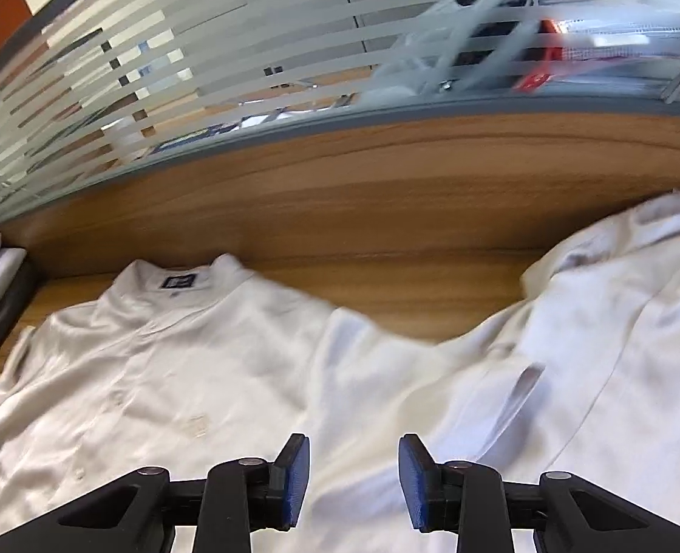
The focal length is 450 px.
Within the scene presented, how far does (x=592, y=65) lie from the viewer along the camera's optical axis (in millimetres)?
227

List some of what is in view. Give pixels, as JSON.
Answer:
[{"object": "striped glass partition", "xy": [361, 33]}]

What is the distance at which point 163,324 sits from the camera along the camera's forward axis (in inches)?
16.64

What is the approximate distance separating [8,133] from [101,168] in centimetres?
17.9

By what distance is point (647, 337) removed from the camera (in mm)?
193

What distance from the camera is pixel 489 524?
2.39 inches

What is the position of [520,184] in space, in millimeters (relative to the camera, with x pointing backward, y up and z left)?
(-297, 68, -127)

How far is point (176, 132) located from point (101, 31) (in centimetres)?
12.7

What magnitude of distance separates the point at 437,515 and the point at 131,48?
0.41 metres

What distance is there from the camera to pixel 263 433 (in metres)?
0.30

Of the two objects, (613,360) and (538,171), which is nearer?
(613,360)

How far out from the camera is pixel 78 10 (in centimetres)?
30.1

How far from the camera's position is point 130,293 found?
1.592 ft

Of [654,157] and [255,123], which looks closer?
[654,157]

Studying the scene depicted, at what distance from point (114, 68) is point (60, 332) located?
1.050ft

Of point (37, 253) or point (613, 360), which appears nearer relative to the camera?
point (613, 360)

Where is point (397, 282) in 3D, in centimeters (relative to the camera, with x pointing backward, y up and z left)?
(-36.5, -0.5, -4.7)

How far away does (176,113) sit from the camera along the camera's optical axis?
1.220 feet
